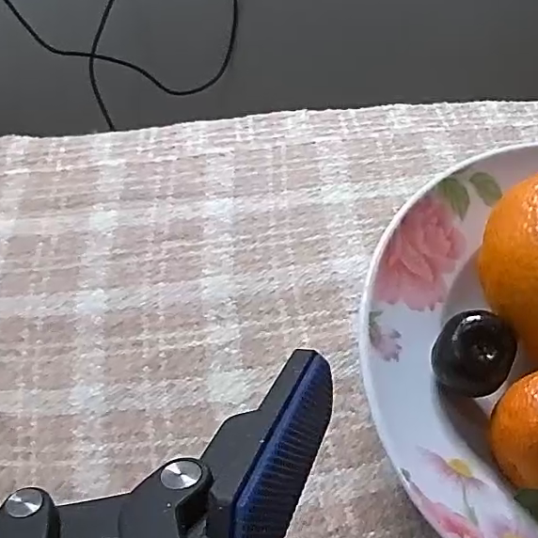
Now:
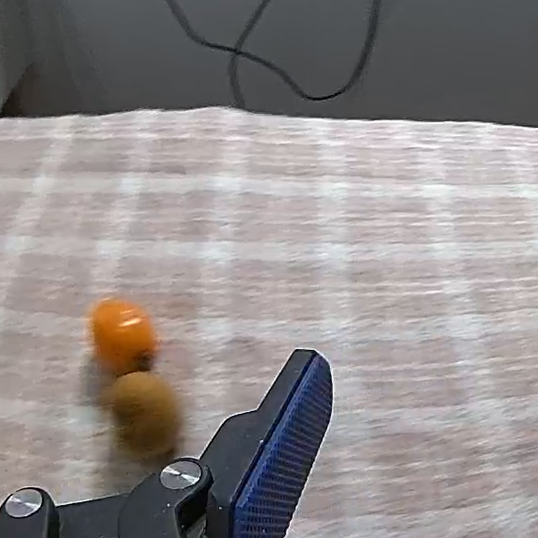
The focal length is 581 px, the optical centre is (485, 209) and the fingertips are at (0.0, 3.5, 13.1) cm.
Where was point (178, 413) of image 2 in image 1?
out of view
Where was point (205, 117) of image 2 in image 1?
out of view
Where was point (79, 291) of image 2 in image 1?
out of view
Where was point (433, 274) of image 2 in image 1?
[195, 320]
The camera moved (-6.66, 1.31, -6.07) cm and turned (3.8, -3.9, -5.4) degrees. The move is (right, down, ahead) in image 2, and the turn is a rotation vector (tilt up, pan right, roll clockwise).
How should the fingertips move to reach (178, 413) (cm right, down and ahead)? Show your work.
Match in image 1: out of view, so can't triangulate
Estimated depth: about 15.9 cm
Right of the camera: about -9.9 cm
Down from the camera: about 6.5 cm
From the fingertips = (right, down, depth) - fingertips = (-9.9, 6.5, 15.9) - (0.0, 3.5, 13.1) = (-9.9, 3.0, 2.8) cm
Between the fingers? no
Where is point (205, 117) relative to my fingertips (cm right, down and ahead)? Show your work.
Match in image 1: out of view, so can't triangulate
Estimated depth: about 27.5 cm
Right of the camera: about -14.6 cm
Down from the camera: about -4.8 cm
From the fingertips = (right, down, depth) - fingertips = (-14.6, -4.8, 27.5) - (0.0, 3.5, 13.1) = (-14.6, -8.3, 14.4) cm
Between the fingers? no
